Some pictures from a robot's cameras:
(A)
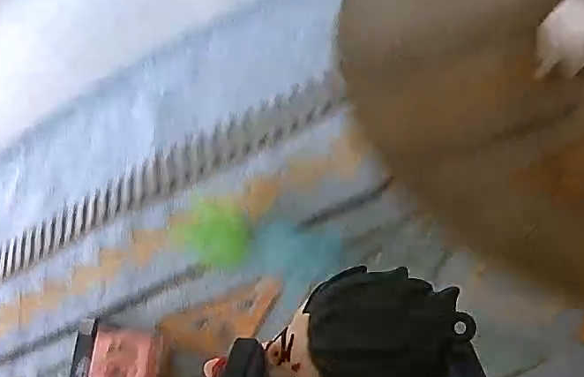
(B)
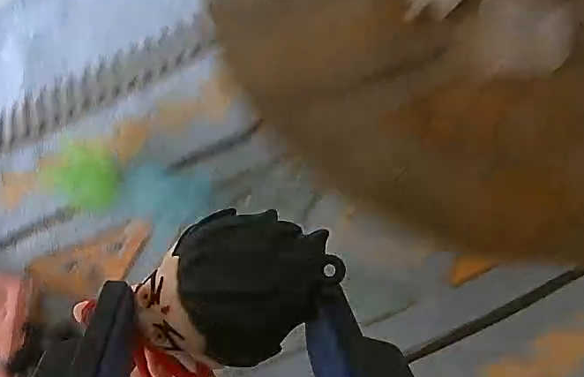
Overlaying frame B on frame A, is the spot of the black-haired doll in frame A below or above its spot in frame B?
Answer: Below
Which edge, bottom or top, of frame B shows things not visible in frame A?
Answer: Bottom
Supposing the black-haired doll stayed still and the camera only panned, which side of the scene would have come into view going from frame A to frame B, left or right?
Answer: Right
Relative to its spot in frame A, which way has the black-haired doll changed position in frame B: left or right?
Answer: Left
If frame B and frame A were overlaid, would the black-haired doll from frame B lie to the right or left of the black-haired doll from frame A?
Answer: Left
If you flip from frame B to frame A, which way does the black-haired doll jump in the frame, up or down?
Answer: Down
